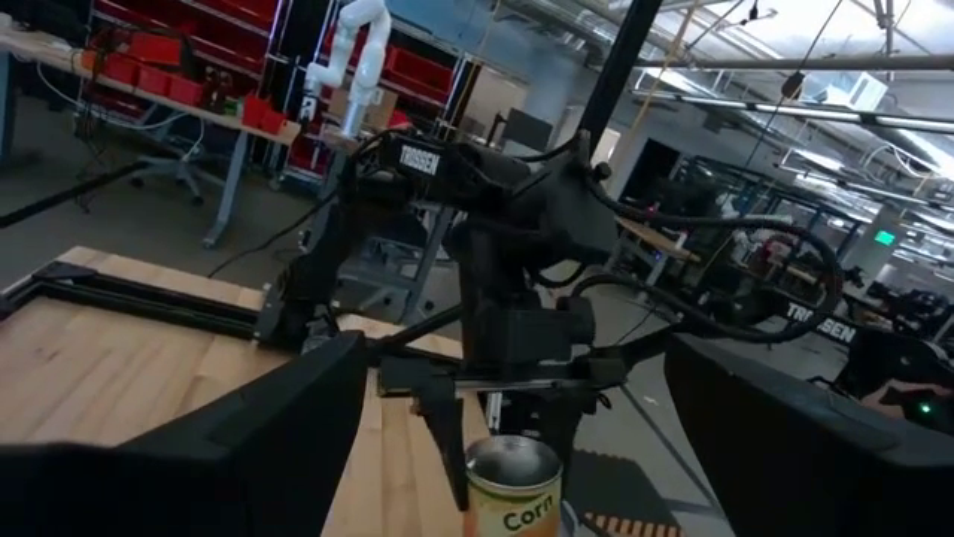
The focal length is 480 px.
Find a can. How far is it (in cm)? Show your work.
Position in the image: (515, 469)
Edges: (468, 486), (559, 486)
Span in pixels = 559 - 468 = 91 px
Physical span ≈ 6.2 cm
Distance = focal length · physical span / span in pixels = 480 · 6.2 / 91 = 32.7 cm
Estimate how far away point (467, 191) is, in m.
0.387
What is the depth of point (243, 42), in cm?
376.5
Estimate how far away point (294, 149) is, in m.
4.207
